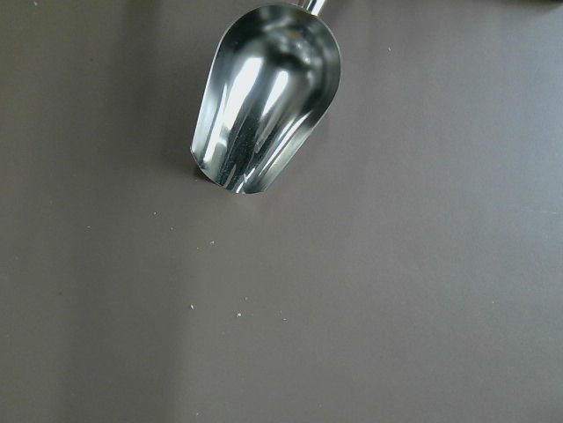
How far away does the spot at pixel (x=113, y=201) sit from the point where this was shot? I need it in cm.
33.7 cm or so.
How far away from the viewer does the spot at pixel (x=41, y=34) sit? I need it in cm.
Looks like 33.5 cm.
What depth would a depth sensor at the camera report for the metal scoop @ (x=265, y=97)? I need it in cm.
Depth: 32.6 cm.
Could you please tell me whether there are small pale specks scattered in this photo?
Yes, there are.
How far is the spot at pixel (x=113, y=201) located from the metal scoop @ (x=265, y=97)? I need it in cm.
Best guess: 15.2 cm.
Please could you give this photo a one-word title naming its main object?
Scoop
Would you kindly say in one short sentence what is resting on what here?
A shiny metal scoop is resting on a plain grey-brown surface.
